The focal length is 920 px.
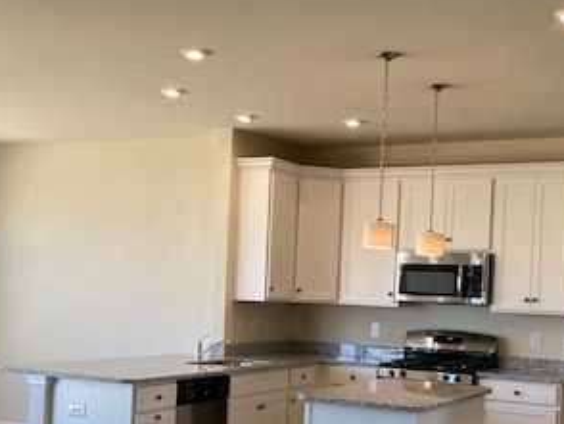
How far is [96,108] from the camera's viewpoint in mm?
6636

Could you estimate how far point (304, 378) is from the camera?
7.11 metres

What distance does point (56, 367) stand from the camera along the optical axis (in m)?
5.49

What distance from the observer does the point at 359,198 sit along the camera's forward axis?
24.7ft

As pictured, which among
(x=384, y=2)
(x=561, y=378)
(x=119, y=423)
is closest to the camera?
(x=384, y=2)

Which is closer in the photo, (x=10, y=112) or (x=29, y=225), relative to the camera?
(x=10, y=112)

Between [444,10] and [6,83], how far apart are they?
9.98ft

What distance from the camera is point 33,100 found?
6.43 metres

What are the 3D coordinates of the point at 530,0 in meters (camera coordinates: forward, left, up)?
(3.91, -1.02, 0.86)

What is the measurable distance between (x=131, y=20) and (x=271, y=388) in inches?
126

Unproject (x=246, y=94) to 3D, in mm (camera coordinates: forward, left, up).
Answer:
(5985, 230, 744)

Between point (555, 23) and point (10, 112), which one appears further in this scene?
point (10, 112)

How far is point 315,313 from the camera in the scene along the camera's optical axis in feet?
26.5

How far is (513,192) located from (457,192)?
423mm

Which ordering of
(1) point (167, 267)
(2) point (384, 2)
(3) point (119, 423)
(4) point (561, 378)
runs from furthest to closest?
(1) point (167, 267) → (4) point (561, 378) → (3) point (119, 423) → (2) point (384, 2)

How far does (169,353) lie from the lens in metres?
7.58

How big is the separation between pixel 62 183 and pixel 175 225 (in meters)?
1.27

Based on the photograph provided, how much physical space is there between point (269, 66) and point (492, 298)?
2.81 metres

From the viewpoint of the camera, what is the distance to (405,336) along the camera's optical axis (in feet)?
24.7

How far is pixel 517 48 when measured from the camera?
465 centimetres

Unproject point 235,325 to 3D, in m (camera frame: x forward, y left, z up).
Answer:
(7.29, 0.38, -0.90)

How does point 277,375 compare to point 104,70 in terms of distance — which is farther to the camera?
point 277,375

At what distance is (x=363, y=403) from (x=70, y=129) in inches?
163
